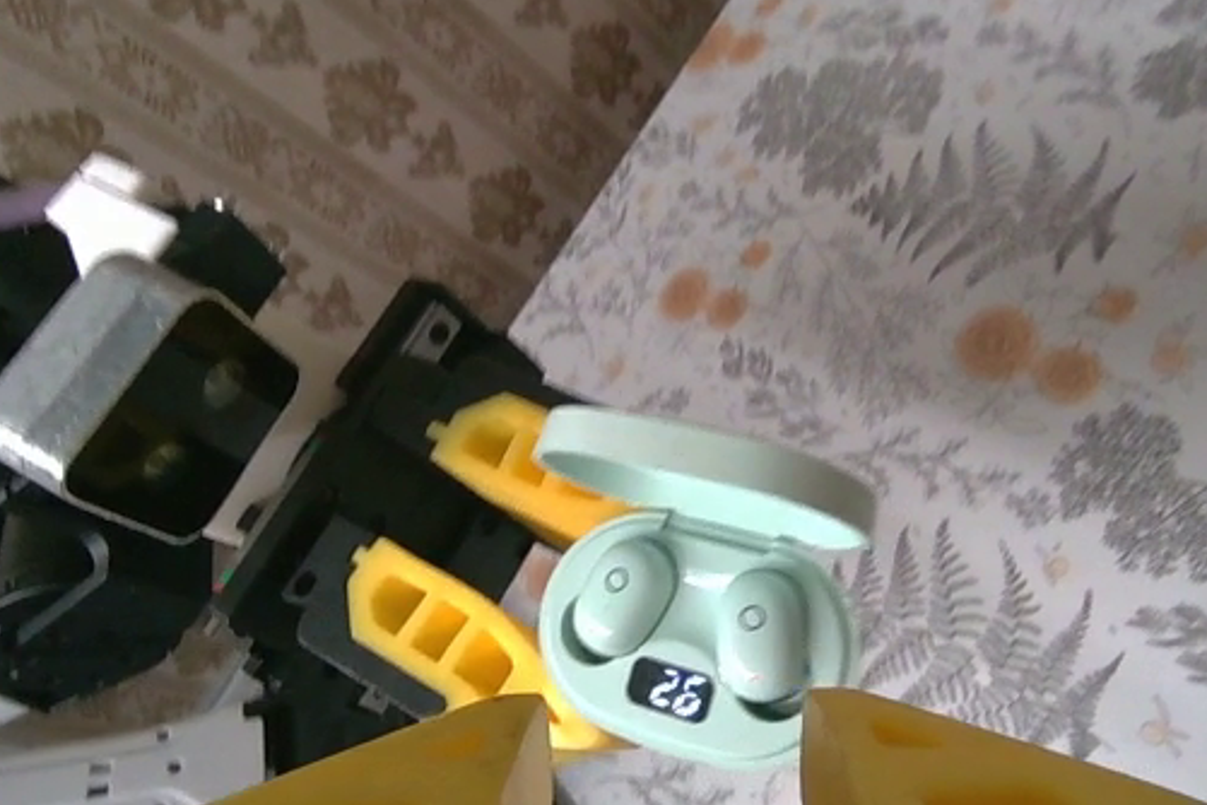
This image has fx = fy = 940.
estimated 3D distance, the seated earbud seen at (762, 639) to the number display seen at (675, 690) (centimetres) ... 1.9
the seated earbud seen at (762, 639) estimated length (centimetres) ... 2.2
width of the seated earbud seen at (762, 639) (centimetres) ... 1.4
